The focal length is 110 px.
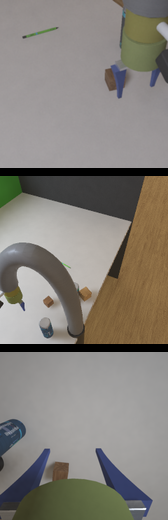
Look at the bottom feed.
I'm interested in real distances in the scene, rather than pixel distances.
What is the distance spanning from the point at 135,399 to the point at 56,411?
19.4 centimetres

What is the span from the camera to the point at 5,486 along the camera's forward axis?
32.8 centimetres

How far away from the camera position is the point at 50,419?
26.5cm

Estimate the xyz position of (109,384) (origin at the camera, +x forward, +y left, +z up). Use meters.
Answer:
(0.251, -0.056, 0.117)

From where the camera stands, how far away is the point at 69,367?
0.23m

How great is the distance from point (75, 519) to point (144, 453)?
347 mm

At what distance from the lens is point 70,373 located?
0.765 ft

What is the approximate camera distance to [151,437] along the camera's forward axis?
314 millimetres

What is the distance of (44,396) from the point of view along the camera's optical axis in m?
0.24

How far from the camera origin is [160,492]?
400 millimetres

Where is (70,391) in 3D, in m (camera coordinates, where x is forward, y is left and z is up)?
(0.246, 0.032, 0.104)

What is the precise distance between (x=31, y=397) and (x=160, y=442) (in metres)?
0.36

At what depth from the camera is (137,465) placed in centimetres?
34.6

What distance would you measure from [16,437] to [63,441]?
0.373ft

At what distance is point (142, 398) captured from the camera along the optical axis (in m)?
0.27

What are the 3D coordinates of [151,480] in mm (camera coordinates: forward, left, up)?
(375, -219, -148)
